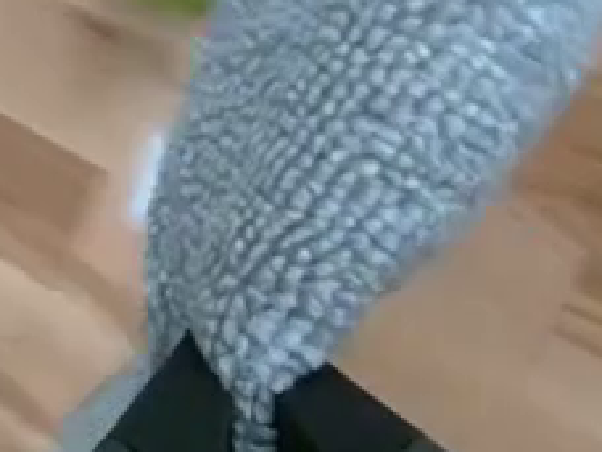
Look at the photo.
**how much further back is the point at 339,236 compared to the point at 304,450
Answer in inches.**
0.9 in

**dist the point at 183,376 to the point at 500,329? Answer in inches.**
5.8 in

**I want the one farther from the camera, the point at 14,273 or the point at 500,329.**
the point at 14,273

**Find the distance between the point at 138,249 and the camera. Answer in inches.**
10.3 in

**Distance of the point at 183,376 from the lens? Answer in inches.**
3.5 in

**Is the gap between the camera and the point at 281,363 smaller than 2 in? (Y/N)**
N

**Estimate the true distance between the point at 281,363 and the point at 339,236. Answer in inches.**
0.6 in

